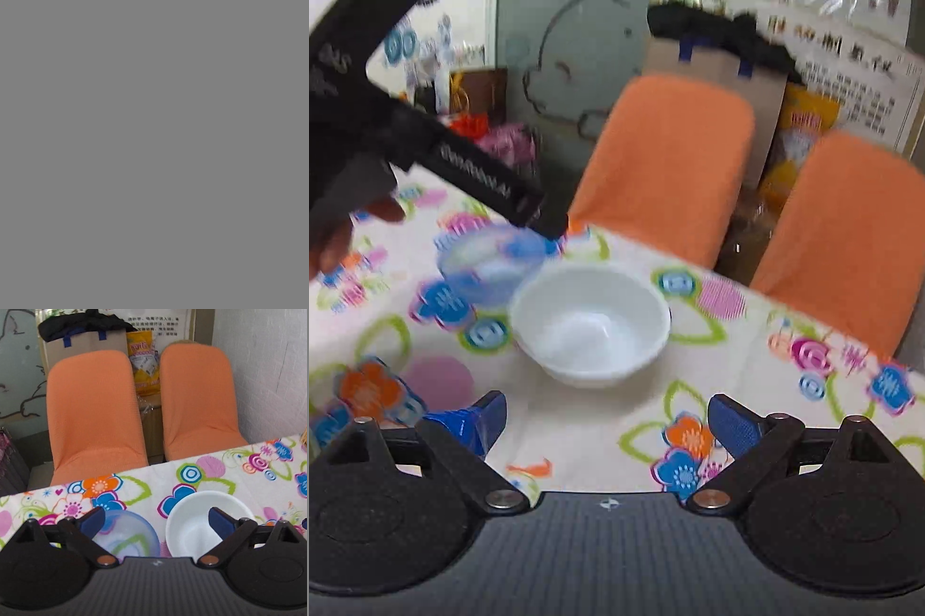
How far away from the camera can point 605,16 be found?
3.318ft

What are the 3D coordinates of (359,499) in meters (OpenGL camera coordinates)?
(-0.046, -0.034, -0.044)

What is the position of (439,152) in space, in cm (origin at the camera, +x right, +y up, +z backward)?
(-7.5, 6.7, -12.7)

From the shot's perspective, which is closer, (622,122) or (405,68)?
(622,122)

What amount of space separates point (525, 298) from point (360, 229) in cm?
32.6

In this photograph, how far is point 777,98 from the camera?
30.33 inches

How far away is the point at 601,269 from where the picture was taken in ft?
0.951

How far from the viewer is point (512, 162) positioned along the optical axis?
4.387 feet

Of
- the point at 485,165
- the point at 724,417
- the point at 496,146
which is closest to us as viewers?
the point at 724,417

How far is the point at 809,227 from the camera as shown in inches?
25.55

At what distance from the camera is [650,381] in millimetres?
271

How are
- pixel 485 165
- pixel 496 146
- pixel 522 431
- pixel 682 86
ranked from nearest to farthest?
pixel 485 165 → pixel 522 431 → pixel 682 86 → pixel 496 146

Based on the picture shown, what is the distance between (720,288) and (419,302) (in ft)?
0.994

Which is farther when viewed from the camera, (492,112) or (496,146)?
(492,112)

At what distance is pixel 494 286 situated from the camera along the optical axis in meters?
0.323

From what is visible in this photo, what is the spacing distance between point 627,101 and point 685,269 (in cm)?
56.1

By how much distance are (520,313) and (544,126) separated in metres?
1.497

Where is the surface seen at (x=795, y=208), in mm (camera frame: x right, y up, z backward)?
(370, 207, -649)

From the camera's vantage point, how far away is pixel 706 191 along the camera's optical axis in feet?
2.270

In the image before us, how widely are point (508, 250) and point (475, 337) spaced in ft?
0.396

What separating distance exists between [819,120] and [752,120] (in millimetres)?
432

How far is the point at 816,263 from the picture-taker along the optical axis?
66.7 cm

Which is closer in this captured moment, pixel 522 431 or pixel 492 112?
pixel 522 431
